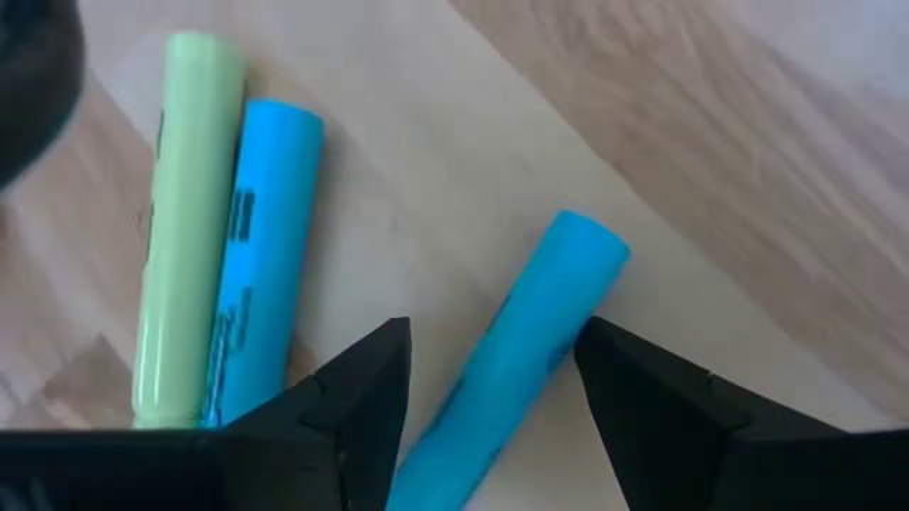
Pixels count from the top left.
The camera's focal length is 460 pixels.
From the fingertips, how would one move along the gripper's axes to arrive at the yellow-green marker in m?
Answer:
left 0.070 m, up 0.061 m, forward 0.019 m
